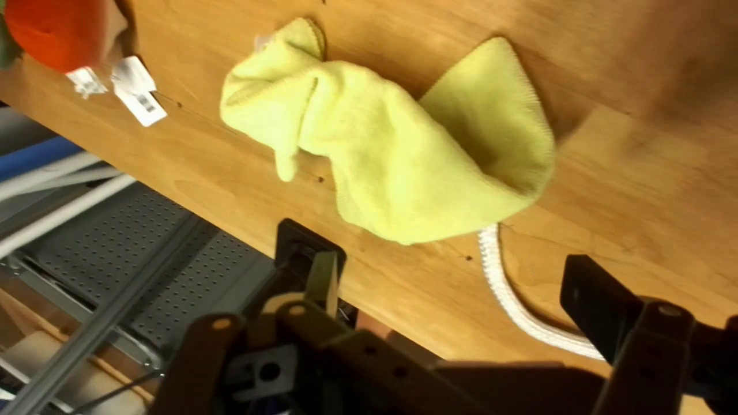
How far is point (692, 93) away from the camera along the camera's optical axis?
0.201 metres

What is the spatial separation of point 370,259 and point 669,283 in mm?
229

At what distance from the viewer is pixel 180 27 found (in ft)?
1.074

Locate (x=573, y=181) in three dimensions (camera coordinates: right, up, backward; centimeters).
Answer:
(12.3, 1.7, -25.6)

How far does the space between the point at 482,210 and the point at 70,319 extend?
1058 millimetres

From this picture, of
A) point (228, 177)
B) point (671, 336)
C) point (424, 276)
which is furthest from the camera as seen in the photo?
point (228, 177)

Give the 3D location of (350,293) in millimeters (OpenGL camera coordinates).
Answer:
(-21, -89, -450)

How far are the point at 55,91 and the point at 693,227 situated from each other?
1.983 ft

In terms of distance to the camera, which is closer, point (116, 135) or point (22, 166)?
point (116, 135)

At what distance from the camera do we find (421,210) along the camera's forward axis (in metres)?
0.233

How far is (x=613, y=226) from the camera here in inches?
10.32

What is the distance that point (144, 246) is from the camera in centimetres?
107.6

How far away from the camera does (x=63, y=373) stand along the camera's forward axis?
800mm

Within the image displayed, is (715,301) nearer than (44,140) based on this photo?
Yes

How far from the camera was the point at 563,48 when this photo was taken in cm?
21.5

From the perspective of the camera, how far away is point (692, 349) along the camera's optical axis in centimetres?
10.7

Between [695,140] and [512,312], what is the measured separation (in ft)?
0.583
